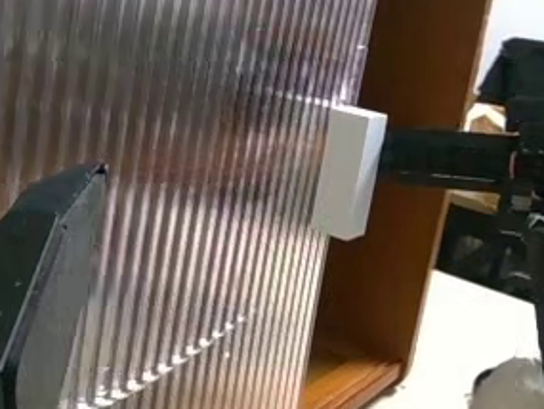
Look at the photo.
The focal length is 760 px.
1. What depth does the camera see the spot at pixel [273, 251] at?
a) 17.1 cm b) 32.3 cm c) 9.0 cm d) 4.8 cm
b
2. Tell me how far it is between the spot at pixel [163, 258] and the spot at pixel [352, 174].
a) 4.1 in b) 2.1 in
a
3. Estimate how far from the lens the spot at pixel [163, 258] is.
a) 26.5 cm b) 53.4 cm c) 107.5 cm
a
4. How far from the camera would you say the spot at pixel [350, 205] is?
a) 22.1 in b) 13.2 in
b
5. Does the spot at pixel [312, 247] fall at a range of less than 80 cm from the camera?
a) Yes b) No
a
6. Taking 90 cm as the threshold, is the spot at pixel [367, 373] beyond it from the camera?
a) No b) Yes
a
